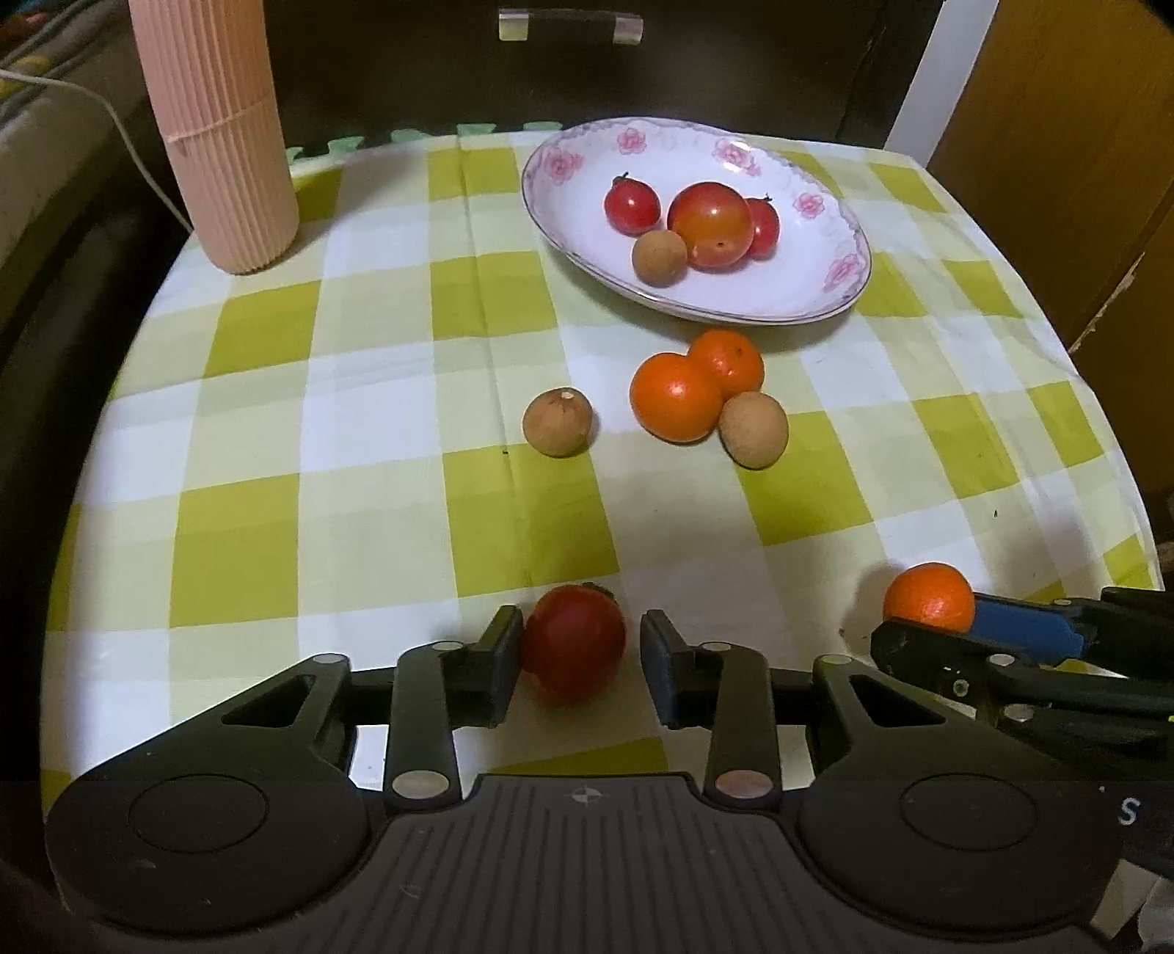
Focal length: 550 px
The red tomato at (572, 641) is roughly 2.7 cm across.
The distance from the camera to the red tomato at (572, 641) is 13.8 cm.
The real-world distance between the pink ribbed cylinder at (221, 137) and the white flowered plate at (817, 273) is approximately 29.3 cm.
Along the camera's viewing axis, the white flowered plate is 25.1 cm out.
The pink ribbed cylinder sits 15.7 cm from the camera.
